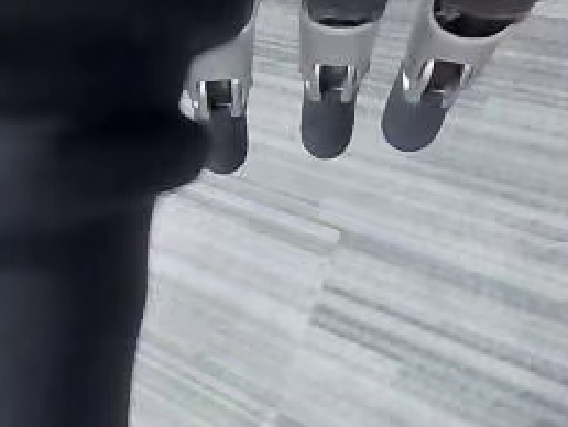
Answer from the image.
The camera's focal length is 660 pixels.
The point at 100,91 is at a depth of 6 cm.
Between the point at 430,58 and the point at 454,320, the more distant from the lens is the point at 454,320.
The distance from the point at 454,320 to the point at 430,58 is 48 cm.
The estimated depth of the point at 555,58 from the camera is 60 cm.
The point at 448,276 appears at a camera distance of 61 cm.
